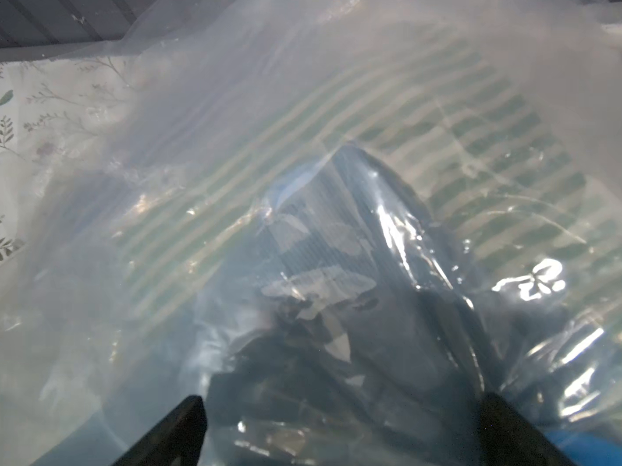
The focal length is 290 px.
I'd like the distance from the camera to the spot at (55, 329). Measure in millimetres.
187 mm
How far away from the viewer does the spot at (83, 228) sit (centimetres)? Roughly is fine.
21 cm
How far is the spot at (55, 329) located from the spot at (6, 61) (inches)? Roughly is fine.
11 in
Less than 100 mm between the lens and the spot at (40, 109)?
no
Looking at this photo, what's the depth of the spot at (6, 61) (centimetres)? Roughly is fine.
31 cm
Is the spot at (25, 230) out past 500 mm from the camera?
no
